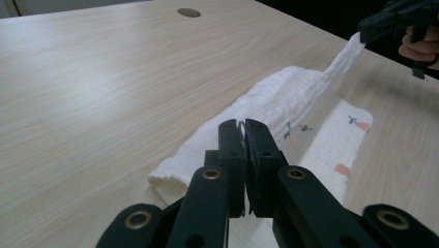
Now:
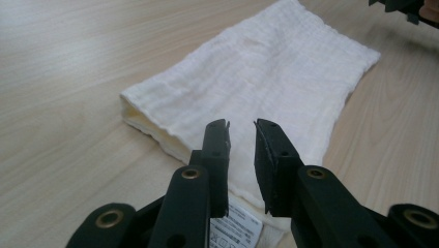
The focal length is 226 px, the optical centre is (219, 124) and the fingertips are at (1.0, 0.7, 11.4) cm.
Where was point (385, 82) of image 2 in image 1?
[398, 148]
